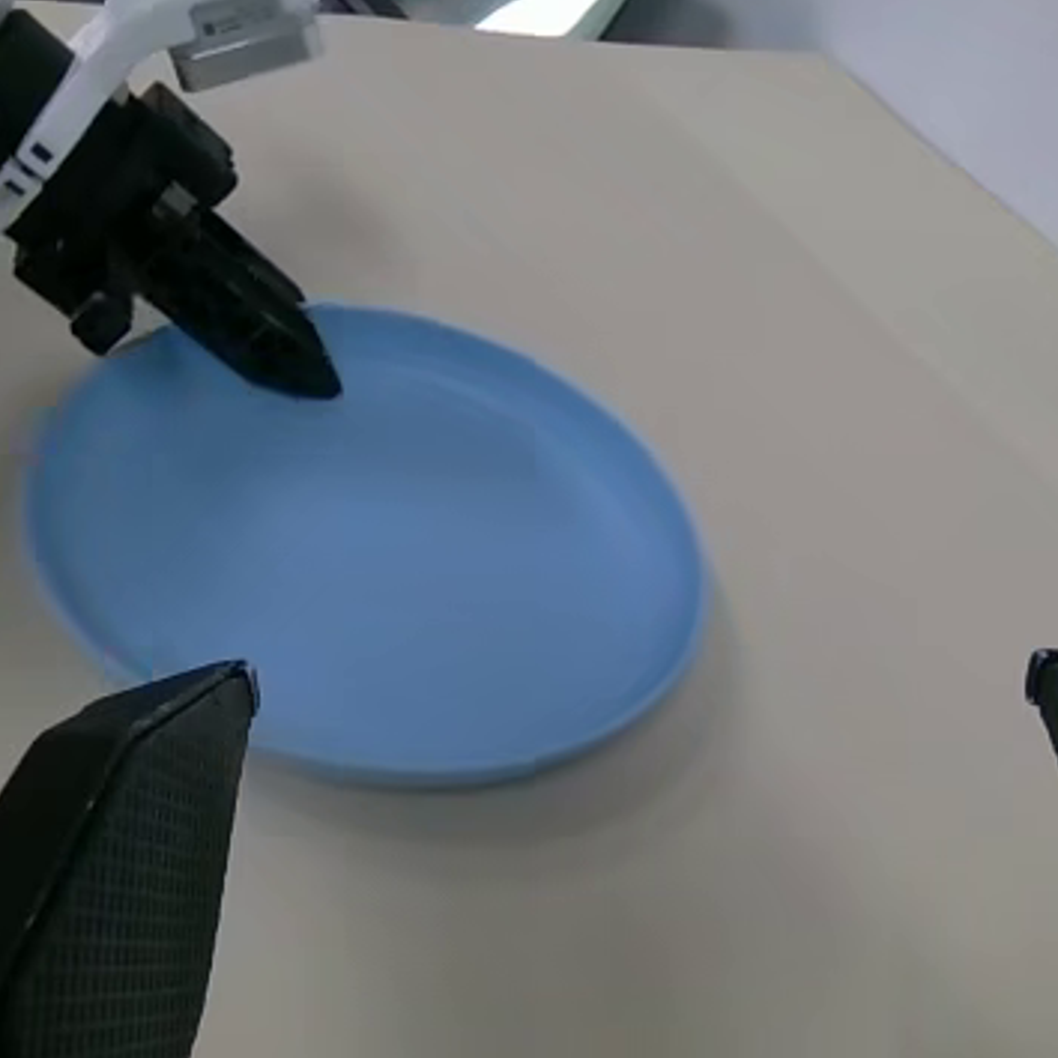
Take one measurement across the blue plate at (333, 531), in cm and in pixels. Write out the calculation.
Actual size: about 18.7 cm
Opposite edges: (42, 430), (692, 656)
Size in the image = sqrt((692 - 42)^2 + (656 - 430)^2) = 688 px
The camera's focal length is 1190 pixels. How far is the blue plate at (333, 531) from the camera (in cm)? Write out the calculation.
Distance from the camera = focal length * actual size / size in the image = 1190 * 18.7 / 688 = 32.3 cm
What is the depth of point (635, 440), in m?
0.391
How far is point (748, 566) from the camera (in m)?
0.375
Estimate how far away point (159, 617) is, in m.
0.297
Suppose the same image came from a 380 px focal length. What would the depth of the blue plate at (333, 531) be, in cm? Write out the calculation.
Distance from the camera = focal length * actual size / size in the image = 380 * 18.7 / 688 = 10.3 cm
